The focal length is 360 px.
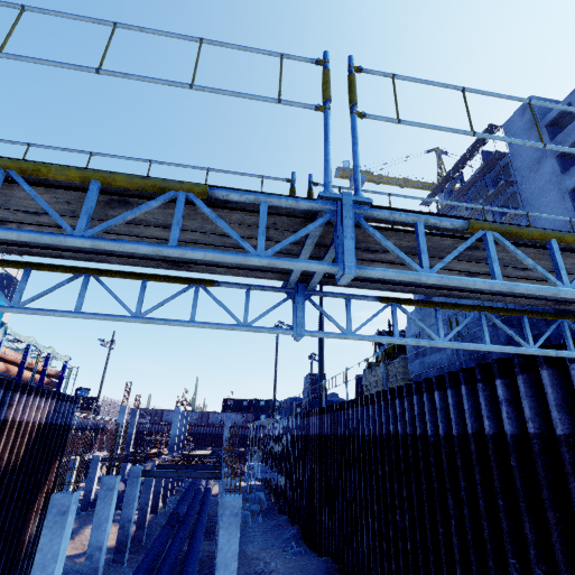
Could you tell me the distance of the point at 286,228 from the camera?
2.64 meters

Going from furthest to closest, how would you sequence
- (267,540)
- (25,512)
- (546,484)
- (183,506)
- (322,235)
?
(183,506)
(267,540)
(25,512)
(546,484)
(322,235)

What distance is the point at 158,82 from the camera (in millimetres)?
2423

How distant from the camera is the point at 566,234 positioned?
2.47 meters

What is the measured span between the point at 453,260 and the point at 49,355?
1766 centimetres

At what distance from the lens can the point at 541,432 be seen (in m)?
5.48

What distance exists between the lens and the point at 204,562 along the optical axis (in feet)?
64.2

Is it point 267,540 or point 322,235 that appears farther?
point 267,540

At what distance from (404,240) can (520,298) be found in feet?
6.31

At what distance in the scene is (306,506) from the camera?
18885mm

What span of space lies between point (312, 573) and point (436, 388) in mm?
10120

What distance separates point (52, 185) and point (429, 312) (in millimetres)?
9615

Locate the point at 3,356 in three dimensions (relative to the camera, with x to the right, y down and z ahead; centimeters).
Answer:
(-1016, 246, 1292)

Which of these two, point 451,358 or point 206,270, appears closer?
point 206,270

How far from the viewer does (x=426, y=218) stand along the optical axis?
7.66 ft

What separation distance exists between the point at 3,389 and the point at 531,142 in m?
15.1

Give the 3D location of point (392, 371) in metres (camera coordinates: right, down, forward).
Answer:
(3.76, 2.97, 12.92)

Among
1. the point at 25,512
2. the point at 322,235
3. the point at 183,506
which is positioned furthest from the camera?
the point at 183,506

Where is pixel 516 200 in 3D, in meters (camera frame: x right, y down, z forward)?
(26.10, -10.06, 40.68)

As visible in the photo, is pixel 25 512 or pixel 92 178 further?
pixel 25 512

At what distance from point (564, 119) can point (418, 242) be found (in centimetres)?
4517

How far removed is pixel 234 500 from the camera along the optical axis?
1150 cm

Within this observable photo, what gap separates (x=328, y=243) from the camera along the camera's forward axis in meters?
2.83
